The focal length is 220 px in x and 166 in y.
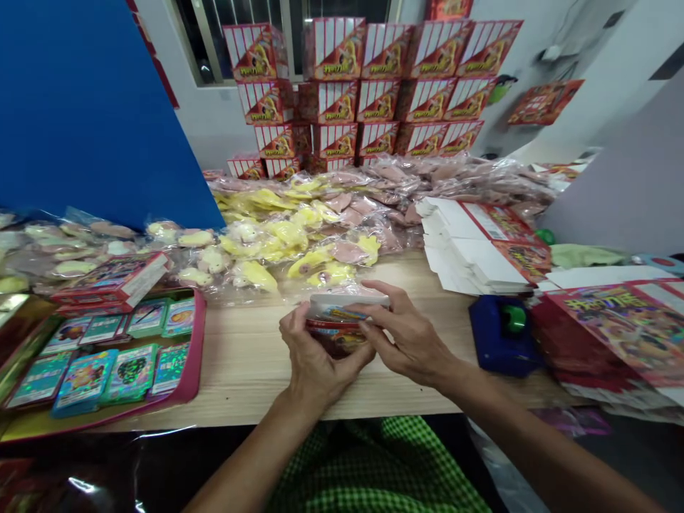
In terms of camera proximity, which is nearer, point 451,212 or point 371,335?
point 371,335

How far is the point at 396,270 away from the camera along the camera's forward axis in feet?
2.00

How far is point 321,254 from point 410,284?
231mm

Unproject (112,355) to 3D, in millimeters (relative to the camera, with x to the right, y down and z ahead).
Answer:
(-384, 222, 329)

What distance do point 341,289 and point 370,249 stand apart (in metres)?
0.17

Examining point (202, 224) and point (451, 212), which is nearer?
point (202, 224)

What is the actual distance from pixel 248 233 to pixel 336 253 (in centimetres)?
21.7

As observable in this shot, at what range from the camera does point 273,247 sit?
50.8 cm

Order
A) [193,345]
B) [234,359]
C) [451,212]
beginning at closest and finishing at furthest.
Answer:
1. [193,345]
2. [234,359]
3. [451,212]

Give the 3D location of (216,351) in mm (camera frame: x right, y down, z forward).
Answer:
(-224, 226, 373)

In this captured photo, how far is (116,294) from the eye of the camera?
1.077 feet

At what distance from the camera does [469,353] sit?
424mm

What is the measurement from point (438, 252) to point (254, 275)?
41.3cm

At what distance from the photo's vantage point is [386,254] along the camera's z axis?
627 mm

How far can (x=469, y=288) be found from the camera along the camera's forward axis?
468 millimetres

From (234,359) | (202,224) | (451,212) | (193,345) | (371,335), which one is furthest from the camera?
(451,212)

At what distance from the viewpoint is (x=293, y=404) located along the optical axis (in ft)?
0.80

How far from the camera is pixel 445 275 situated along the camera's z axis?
1.578ft

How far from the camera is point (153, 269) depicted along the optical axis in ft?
1.33

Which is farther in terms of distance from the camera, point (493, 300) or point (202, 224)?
point (202, 224)

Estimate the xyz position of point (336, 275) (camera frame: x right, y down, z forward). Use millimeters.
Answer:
(-14, 57, 517)

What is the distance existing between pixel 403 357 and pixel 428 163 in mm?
817

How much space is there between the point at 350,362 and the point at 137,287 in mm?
406
